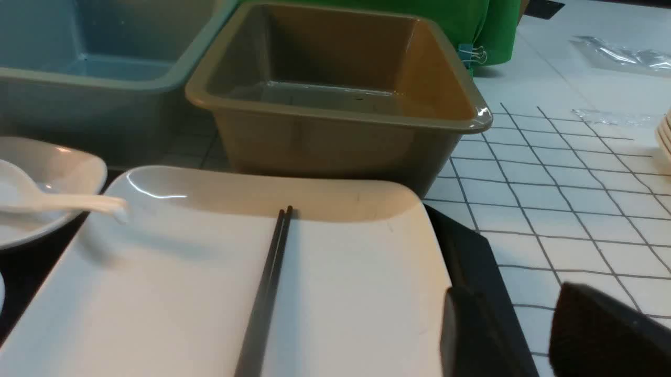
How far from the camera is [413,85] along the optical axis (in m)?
0.562

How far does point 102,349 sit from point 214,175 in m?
0.150

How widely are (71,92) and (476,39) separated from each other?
51.0 centimetres

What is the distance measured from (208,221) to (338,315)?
12.8 centimetres

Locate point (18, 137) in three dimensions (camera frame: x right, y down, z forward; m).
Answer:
(-0.255, -0.047, 0.371)

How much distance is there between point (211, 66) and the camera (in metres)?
0.382

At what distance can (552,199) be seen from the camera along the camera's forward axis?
0.442m

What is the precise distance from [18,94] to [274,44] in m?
0.299

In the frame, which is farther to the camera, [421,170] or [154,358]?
[421,170]

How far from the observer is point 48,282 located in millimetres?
281

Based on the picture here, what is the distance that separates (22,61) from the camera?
1.609 ft

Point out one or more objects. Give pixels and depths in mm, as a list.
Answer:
- checked cloth (576, 210): 431 mm
- plate (183, 294): 297 mm

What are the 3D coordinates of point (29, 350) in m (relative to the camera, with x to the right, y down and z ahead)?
(-0.165, 0.080, 0.249)

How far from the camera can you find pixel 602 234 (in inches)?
15.89

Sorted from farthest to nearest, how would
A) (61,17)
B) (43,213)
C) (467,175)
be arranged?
1. (61,17)
2. (467,175)
3. (43,213)

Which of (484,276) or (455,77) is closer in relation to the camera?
(484,276)

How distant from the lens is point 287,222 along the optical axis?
361 mm

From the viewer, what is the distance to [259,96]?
553mm
